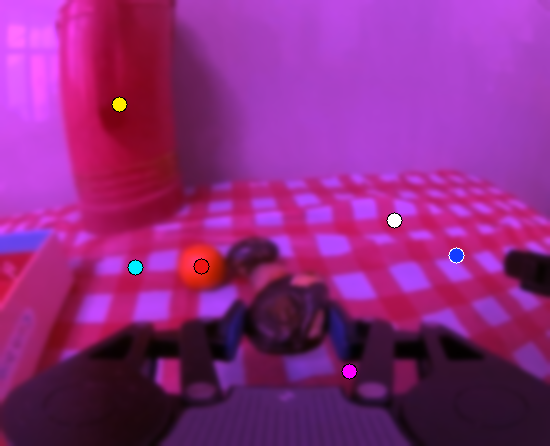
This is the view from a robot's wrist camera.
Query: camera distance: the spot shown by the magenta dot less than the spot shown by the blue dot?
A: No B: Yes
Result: B: Yes
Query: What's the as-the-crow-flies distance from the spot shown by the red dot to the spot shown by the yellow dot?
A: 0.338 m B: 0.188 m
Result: B: 0.188 m
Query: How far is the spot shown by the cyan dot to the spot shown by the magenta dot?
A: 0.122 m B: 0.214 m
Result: B: 0.214 m
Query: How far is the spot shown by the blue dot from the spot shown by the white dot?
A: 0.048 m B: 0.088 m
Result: B: 0.088 m
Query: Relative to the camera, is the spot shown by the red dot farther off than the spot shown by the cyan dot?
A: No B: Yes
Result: A: No
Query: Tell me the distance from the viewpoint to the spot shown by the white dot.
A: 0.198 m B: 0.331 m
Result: B: 0.331 m
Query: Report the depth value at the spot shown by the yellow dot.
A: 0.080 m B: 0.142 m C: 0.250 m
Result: C: 0.250 m
